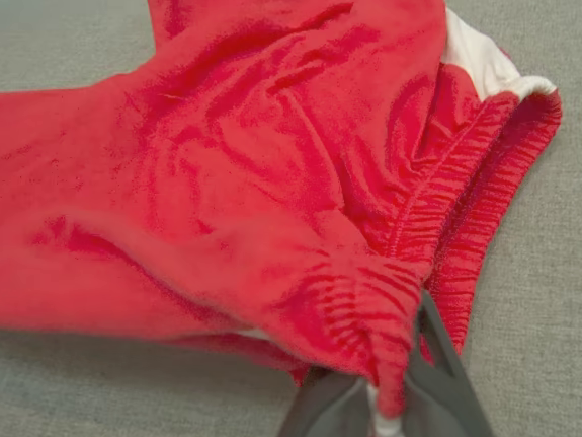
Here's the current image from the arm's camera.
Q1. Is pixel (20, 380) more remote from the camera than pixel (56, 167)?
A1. no

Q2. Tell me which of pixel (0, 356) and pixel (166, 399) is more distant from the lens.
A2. pixel (0, 356)

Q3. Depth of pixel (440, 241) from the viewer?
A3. 169 millimeters

